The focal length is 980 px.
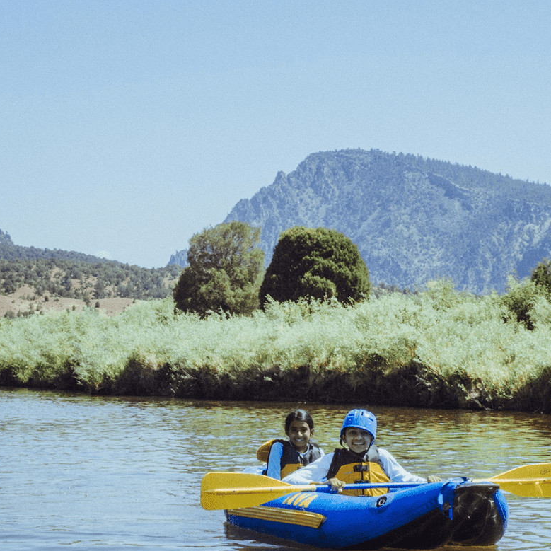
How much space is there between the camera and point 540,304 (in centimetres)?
2731

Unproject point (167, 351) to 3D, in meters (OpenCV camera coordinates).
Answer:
(-3.06, 2.16, 27.51)

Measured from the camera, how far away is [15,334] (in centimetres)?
3464

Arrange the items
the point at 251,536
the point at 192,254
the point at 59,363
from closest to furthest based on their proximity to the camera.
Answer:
the point at 251,536 → the point at 59,363 → the point at 192,254

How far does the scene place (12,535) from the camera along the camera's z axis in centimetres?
905

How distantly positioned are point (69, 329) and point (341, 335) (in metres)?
13.8

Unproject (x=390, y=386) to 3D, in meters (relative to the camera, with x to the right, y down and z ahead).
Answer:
(2.73, 2.66, 23.43)

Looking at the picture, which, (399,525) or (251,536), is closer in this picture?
(399,525)

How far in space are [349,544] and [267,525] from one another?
1.08 m

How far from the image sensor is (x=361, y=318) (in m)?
26.2

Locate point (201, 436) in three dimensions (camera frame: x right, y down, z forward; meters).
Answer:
(-1.29, 2.82, 17.07)

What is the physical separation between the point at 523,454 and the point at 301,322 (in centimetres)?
1365

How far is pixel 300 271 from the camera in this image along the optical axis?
3384 cm

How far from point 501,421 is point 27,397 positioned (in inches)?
554

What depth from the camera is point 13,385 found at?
32600 millimetres

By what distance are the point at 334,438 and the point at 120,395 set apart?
12.9 m

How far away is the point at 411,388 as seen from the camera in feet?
75.6

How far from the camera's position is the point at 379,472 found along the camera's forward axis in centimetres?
901

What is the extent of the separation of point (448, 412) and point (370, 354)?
323 centimetres

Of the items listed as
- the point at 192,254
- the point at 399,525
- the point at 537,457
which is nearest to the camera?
the point at 399,525

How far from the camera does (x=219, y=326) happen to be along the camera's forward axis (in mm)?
28904

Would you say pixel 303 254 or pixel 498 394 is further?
pixel 303 254

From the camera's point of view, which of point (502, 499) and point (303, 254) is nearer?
point (502, 499)
